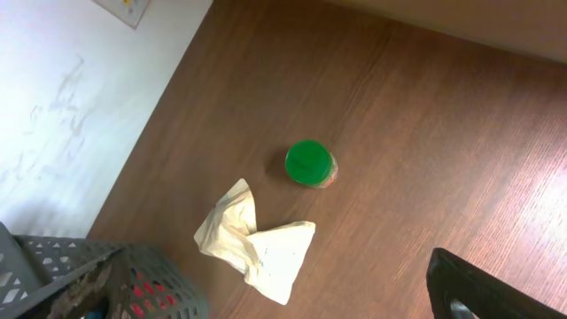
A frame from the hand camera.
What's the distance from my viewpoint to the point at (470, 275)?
73 millimeters
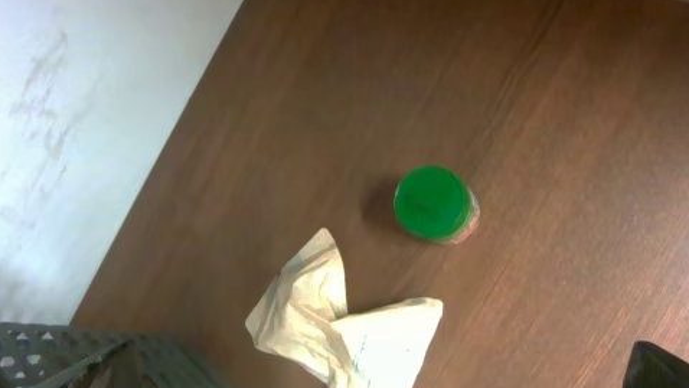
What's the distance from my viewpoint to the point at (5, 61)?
505 millimeters
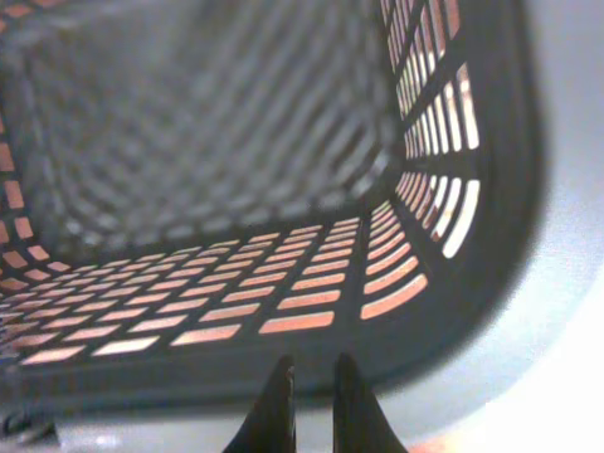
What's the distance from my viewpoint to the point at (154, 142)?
380 millimeters
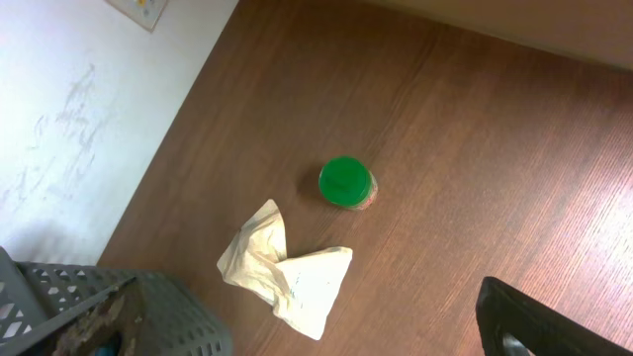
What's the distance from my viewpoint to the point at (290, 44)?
601 millimeters
